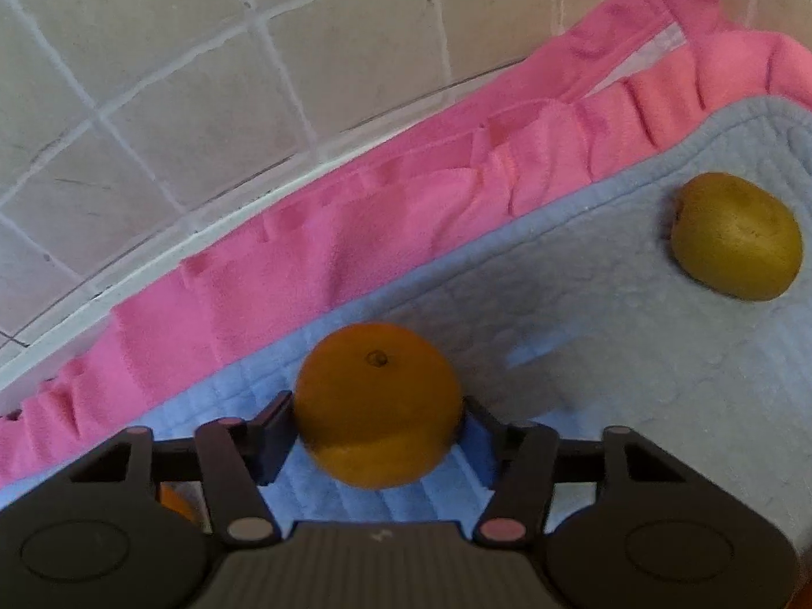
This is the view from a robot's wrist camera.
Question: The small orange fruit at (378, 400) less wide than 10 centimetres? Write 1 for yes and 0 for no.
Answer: 1

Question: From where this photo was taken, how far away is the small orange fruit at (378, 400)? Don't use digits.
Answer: eleven centimetres

